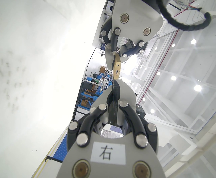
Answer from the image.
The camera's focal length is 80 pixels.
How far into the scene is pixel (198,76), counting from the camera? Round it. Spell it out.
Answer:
three hundred fifty-three centimetres
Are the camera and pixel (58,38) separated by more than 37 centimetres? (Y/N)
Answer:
N
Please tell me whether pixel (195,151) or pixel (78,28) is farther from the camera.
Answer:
pixel (195,151)
